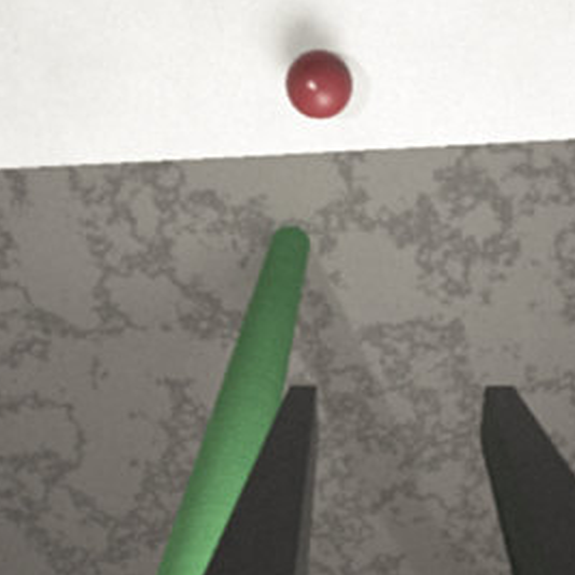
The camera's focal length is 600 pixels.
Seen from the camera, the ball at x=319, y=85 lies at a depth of 32 cm.
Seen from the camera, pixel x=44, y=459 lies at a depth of 174 cm.
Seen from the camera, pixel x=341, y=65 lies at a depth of 32 cm.
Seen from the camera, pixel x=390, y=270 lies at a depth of 136 cm.
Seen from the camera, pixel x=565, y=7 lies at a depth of 32 cm.
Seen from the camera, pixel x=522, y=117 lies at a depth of 35 cm.
